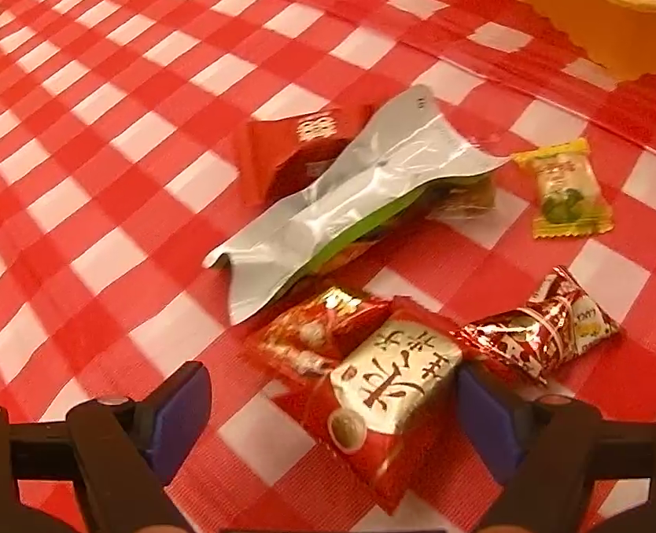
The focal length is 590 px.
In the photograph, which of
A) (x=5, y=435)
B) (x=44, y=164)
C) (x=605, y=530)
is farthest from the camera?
(x=44, y=164)

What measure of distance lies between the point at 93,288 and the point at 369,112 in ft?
0.45

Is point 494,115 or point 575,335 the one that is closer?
point 575,335

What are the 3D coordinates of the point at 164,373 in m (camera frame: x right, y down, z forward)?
(-0.059, 0.039, 0.205)

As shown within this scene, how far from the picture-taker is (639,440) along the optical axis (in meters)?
0.08

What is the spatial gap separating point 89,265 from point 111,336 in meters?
0.04

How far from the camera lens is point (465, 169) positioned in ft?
0.67

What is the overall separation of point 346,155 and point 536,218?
75 millimetres

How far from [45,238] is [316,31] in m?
0.18

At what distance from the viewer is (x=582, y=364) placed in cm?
17.9

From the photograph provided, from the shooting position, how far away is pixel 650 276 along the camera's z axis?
19.0cm

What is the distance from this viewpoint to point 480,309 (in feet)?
0.65

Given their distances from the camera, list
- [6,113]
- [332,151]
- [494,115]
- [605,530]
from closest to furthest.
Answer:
[605,530] < [332,151] < [494,115] < [6,113]

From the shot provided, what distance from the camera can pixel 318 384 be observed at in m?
0.17

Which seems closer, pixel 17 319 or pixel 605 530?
pixel 605 530

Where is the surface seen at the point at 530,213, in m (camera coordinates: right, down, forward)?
(0.078, -0.020, 0.216)

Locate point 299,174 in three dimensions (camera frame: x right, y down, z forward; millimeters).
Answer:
(-11, -35, 223)

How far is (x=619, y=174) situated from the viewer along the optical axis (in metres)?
0.22

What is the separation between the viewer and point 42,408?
0.674 ft

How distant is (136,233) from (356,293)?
0.11 metres

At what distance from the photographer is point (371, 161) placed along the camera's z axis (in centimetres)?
21.2

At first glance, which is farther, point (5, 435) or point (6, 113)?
point (6, 113)

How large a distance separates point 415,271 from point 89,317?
0.13 m
